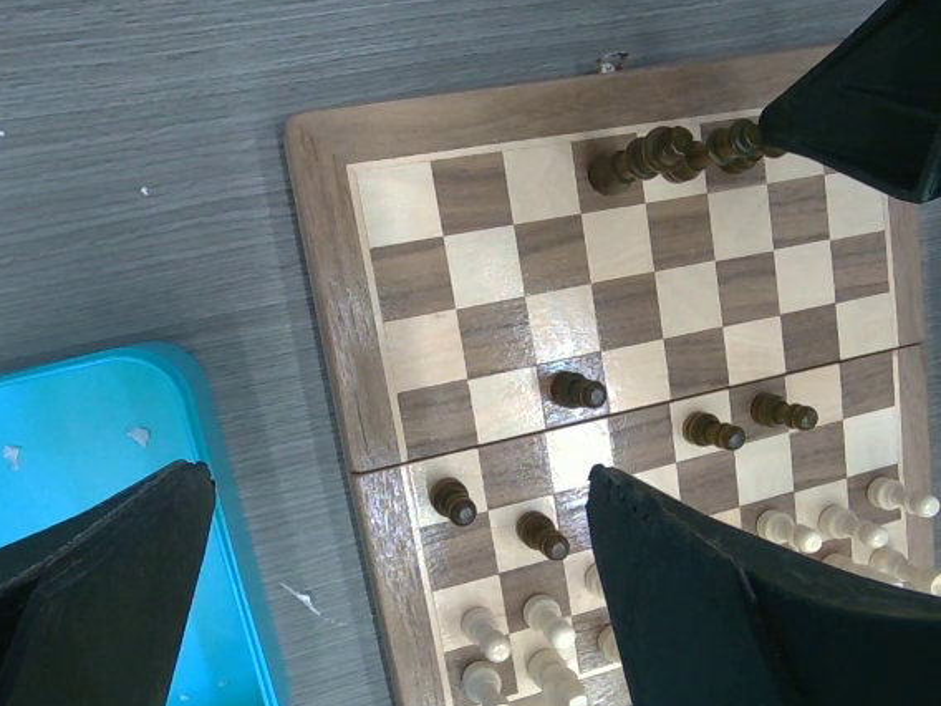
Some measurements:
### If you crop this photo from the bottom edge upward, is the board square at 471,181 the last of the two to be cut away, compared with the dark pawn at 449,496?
yes

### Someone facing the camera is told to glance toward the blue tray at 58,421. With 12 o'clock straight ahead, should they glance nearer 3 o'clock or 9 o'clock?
3 o'clock

